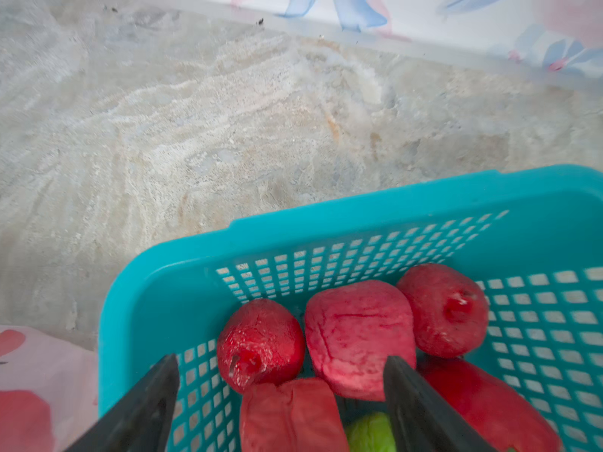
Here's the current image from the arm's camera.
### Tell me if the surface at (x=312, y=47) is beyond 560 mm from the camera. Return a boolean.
false

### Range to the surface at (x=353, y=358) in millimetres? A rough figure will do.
~151 mm

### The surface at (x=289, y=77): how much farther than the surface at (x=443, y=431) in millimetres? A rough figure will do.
~207 mm

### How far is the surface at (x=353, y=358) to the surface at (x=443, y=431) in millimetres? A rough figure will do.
~92 mm

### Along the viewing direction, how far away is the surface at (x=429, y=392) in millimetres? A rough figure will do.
~75 mm

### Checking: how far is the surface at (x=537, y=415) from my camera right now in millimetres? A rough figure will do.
~149 mm

